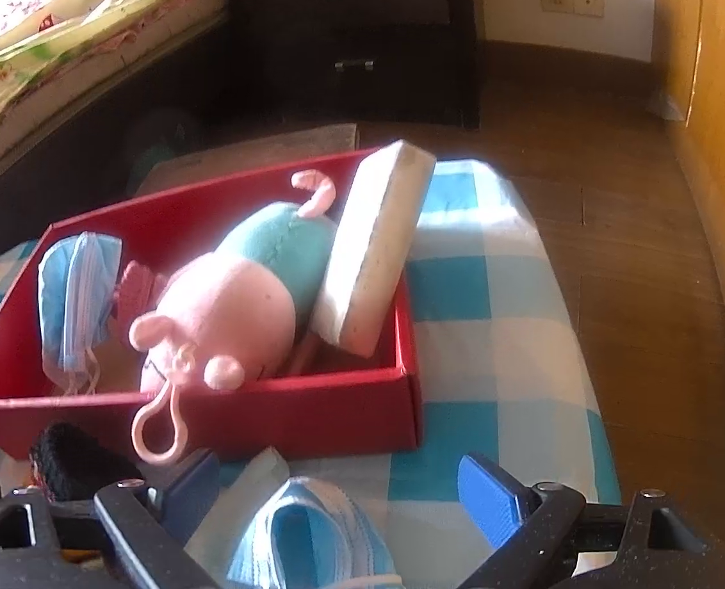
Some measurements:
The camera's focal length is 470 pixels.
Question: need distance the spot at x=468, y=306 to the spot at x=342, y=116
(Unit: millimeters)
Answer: 905 mm

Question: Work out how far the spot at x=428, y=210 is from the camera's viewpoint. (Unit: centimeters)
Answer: 36.1 cm

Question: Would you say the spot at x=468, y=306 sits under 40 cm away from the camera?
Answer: Yes

